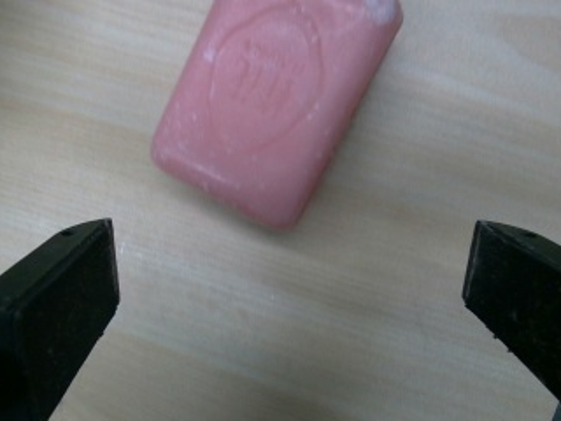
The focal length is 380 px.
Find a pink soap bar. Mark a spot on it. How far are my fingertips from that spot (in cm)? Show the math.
Where the fingertips would meet: at (287, 232), depth ≈ 11.2 cm
Pink soap bar: at (277, 106), depth ≈ 11.2 cm
Forward = object depth − fingertip depth = 11.2 − 11.2 = 0.0 cm
Right of the fingertips ≈ -0.3 cm
Down from the fingertips ≈ -3.7 cm
Distance = √(forward² + right² + down²) = √(0.0² + (-0.3)² + (-3.7)²) = 3.7 cm
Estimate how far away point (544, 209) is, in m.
0.130
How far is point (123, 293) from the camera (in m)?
0.161
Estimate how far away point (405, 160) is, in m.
0.136
